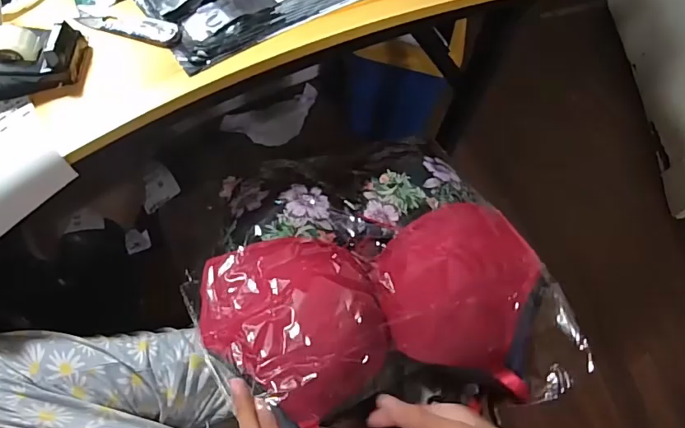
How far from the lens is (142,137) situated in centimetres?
100.5

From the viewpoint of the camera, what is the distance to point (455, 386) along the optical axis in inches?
16.72

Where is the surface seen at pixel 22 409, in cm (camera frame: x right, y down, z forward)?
(-28.9, 16.3, 36.2)

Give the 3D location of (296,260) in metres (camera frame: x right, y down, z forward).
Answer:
(-0.037, 0.038, 0.411)

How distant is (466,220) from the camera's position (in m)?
0.458

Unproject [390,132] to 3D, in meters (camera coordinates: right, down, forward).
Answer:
(0.091, -0.158, 0.958)

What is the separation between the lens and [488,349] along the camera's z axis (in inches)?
15.00

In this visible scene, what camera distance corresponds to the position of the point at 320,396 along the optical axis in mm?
354

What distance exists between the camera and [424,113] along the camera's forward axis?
0.928 meters

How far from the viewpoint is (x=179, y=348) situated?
455mm

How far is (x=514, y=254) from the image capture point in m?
0.434

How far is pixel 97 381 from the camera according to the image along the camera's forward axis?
41.0 centimetres
